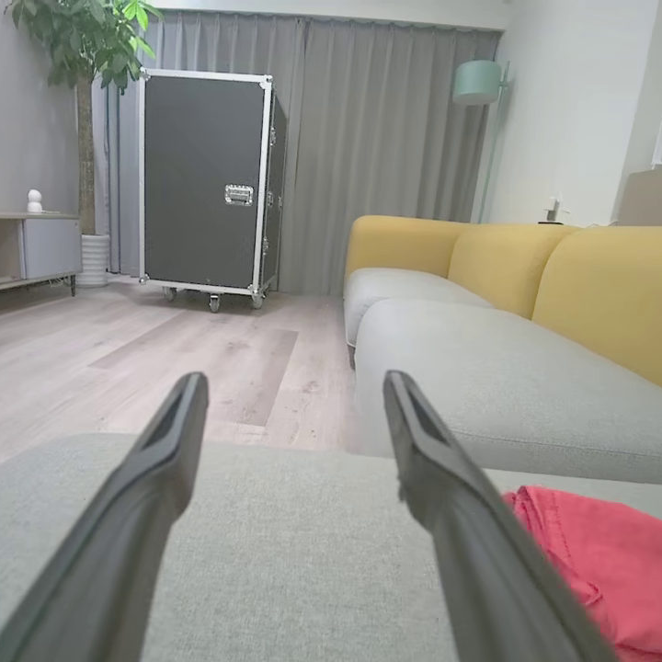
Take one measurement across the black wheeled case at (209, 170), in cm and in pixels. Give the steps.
Real size ~ 117.0 cm
Endpoints: (204, 292), (214, 72)
Size in the image = sqrt((214 - 204)**2 + (292 - 72)**2) = 220 px
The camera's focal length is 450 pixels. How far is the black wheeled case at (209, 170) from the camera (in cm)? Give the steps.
Depth = focal length * real size / size in the image = 450 * 117.0 / 220 = 239.3 cm
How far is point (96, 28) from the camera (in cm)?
255.2
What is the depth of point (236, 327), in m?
2.390
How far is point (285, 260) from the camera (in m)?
3.674
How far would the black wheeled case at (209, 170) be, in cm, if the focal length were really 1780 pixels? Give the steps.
Depth = focal length * real size / size in the image = 1780 * 117.0 / 220 = 946.6 cm
